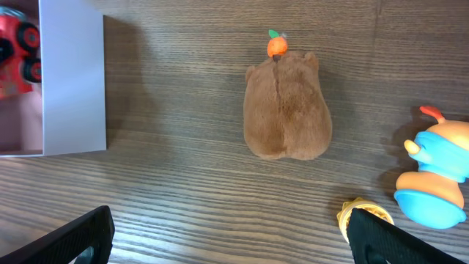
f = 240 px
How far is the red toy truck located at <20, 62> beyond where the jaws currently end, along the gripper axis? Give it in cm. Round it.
23 centimeters.
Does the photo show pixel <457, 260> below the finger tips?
Yes.
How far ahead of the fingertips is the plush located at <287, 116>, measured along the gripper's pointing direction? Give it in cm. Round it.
11 centimeters.
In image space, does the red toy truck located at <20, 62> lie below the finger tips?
No.
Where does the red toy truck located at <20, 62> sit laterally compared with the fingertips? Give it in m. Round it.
Left by 0.27 meters.
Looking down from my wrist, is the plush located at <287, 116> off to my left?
No.
